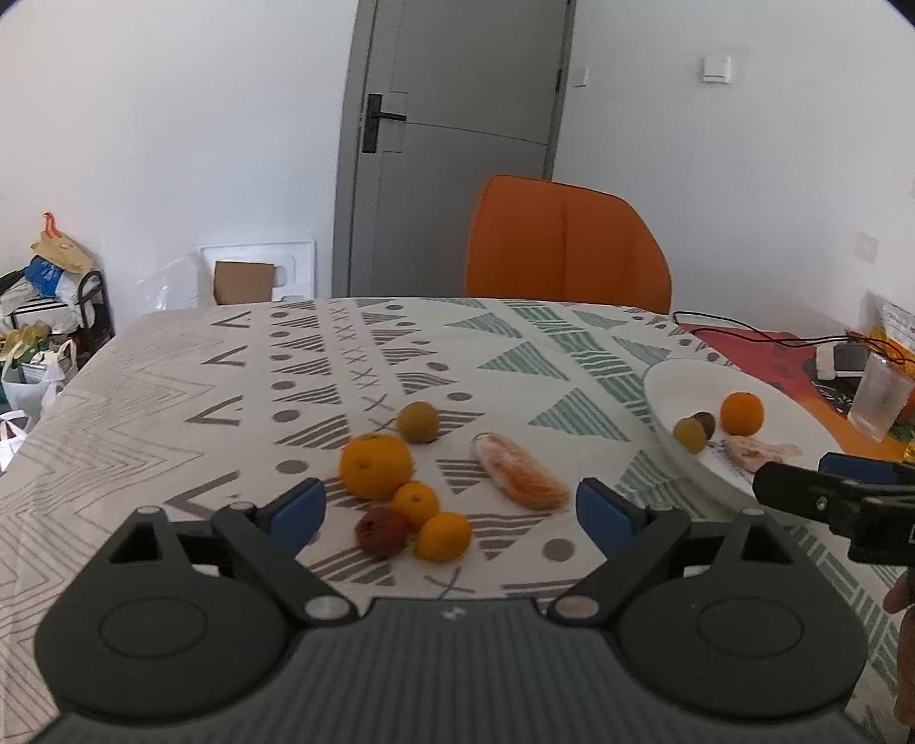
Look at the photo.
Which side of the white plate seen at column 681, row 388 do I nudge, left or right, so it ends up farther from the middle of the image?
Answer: left
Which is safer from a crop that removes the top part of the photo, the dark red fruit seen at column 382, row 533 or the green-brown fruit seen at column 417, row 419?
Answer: the dark red fruit
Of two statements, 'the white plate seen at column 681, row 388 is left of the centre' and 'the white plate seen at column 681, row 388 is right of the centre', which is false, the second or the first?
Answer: the first
